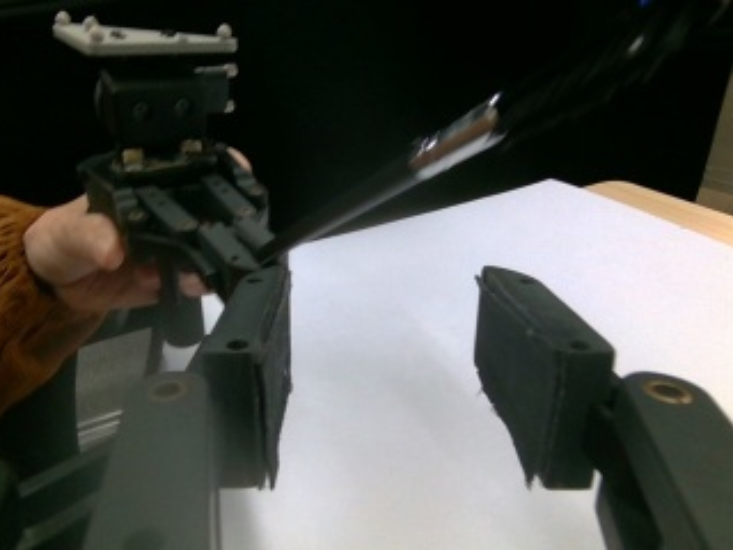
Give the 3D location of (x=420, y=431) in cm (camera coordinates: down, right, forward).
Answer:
(9.5, 3.2, 30.3)

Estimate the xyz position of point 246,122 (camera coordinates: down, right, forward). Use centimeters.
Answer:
(-23.8, -18.8, 76.6)

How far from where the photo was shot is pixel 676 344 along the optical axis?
34.5 centimetres

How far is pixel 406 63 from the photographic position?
32.18 inches

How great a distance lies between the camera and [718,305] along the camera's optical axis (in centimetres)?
37.6

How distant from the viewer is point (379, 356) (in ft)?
1.22

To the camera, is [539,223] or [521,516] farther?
[539,223]

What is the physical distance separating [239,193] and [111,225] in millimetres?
58

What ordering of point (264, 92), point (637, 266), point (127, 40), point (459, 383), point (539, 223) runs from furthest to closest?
point (264, 92) → point (539, 223) → point (637, 266) → point (459, 383) → point (127, 40)

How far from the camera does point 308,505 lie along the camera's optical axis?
10.49 inches

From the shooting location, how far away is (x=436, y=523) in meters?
0.25

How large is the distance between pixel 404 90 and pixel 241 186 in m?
0.68

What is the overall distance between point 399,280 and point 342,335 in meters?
0.09

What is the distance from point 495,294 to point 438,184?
87.1 cm

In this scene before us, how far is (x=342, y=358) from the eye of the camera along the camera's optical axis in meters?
0.37

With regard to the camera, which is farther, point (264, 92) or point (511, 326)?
point (264, 92)

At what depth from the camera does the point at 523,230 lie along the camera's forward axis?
52.8 centimetres
